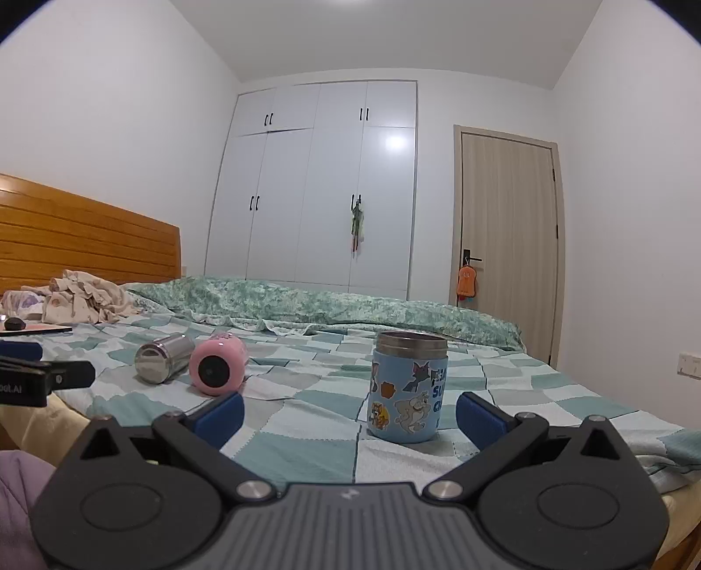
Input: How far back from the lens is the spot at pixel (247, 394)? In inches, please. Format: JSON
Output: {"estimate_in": 17.3}
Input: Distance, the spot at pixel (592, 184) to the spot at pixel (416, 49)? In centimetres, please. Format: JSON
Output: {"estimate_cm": 179.5}
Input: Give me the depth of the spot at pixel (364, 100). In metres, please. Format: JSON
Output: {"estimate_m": 2.391}
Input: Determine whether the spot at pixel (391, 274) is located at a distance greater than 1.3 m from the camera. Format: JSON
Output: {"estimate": true}
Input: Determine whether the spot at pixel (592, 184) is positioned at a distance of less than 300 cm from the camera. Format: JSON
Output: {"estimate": true}
